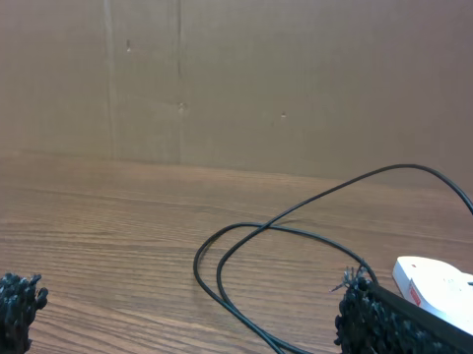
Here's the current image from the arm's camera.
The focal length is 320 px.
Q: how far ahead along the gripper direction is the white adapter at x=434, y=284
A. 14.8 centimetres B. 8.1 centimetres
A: A
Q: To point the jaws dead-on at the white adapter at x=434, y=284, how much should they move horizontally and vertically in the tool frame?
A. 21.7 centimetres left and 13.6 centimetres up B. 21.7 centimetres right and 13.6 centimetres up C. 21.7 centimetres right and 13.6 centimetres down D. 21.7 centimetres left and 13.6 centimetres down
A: C
